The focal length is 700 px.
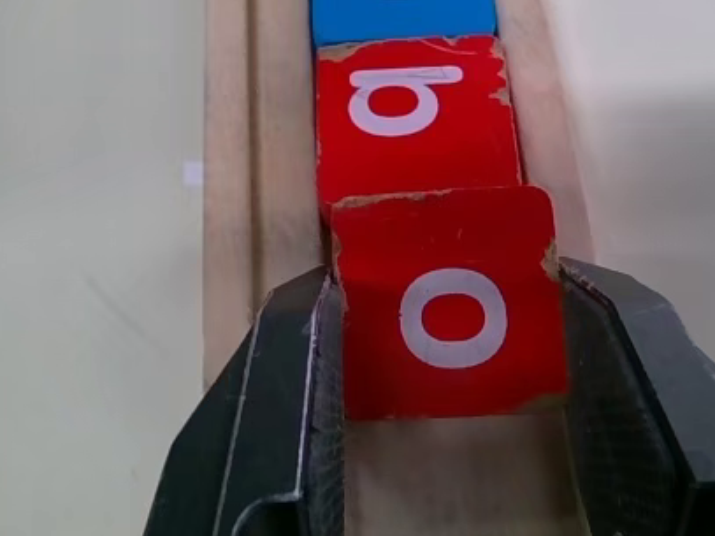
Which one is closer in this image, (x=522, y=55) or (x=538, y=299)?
(x=538, y=299)

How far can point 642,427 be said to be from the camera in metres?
0.065

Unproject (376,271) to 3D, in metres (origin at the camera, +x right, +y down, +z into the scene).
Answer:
(0.003, 0.000, 0.095)

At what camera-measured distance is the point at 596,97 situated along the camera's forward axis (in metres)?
0.123

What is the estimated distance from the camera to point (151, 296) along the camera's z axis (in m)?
0.115

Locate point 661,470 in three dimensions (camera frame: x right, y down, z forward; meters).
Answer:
(0.027, 0.018, 0.062)

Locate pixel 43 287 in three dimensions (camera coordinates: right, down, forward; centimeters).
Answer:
(-5.2, 0.3, 11.7)

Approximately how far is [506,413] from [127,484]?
5.8 centimetres

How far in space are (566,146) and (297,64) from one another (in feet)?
0.160

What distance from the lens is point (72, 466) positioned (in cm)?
10.8

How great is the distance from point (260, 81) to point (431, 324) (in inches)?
2.16

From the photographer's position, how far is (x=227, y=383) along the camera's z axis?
71mm

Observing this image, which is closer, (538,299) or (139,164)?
(538,299)

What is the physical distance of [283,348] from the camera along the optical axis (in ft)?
0.251

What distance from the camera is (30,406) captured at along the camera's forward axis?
0.112 metres

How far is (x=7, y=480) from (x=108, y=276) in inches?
1.34

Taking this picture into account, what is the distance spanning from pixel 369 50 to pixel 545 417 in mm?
62

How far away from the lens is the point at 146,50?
129 millimetres

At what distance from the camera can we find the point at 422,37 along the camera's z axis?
0.363 ft

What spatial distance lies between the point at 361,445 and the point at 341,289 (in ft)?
0.073
